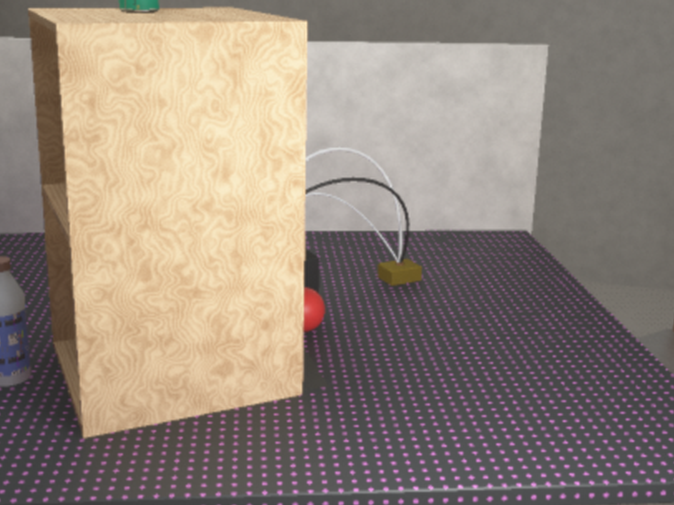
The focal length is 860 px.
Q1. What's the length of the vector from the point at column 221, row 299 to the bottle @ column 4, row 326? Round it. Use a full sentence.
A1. distance from the point at column 221, row 299 to the bottle @ column 4, row 326 is roughly 0.32 metres

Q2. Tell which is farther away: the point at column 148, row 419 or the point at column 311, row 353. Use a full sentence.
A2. Of the point at column 148, row 419 and the point at column 311, row 353, the more distant from the viewpoint is the point at column 311, row 353.

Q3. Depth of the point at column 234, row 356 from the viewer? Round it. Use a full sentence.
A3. From the lens, the point at column 234, row 356 is about 1.15 metres away.

